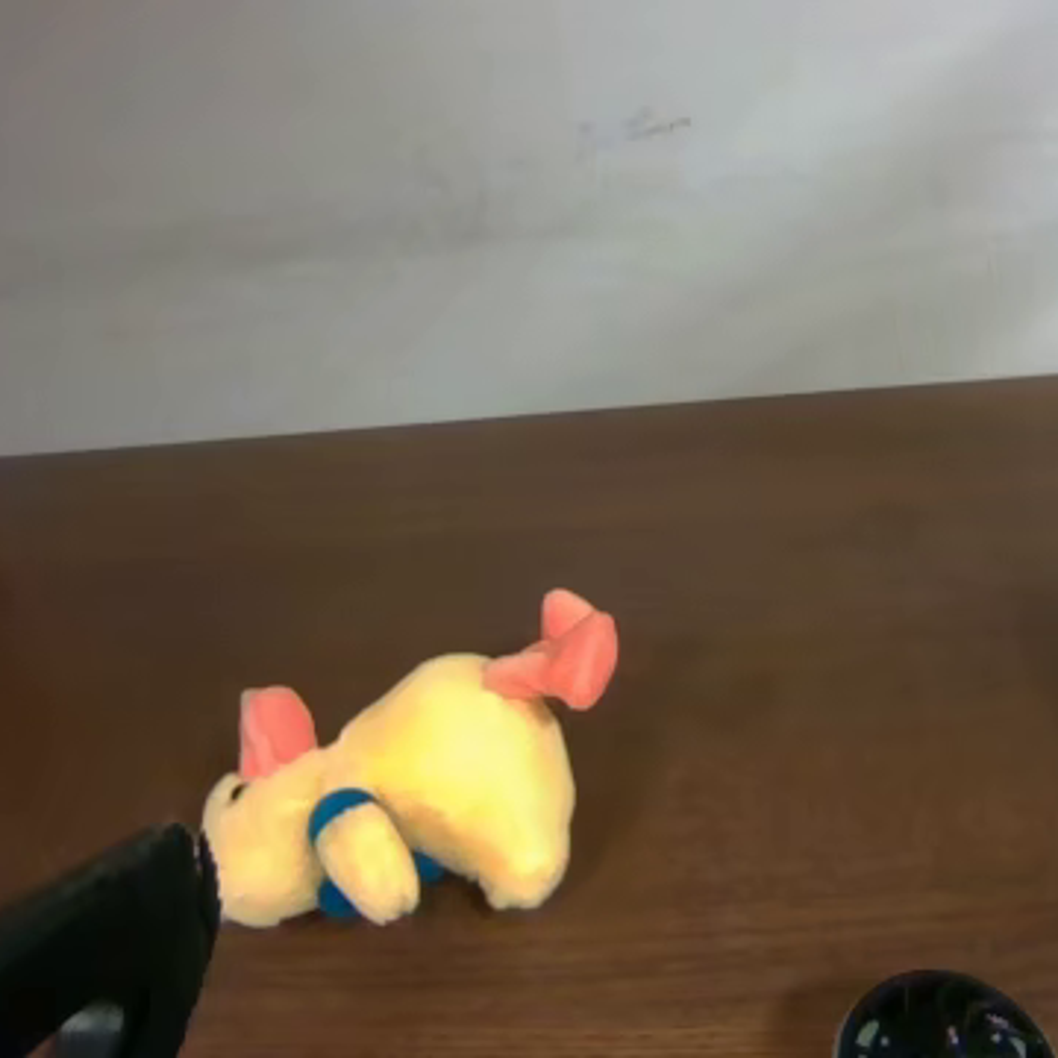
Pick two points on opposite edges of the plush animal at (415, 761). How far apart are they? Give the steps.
Actual size ≈ 11.6 cm
Endpoints: (220, 782), (562, 747)
Apparent size = √((562 - 220)² + (782 - 747)²) = 344 px
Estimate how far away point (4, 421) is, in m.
0.66
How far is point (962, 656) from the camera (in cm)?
37.9
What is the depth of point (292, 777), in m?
0.30
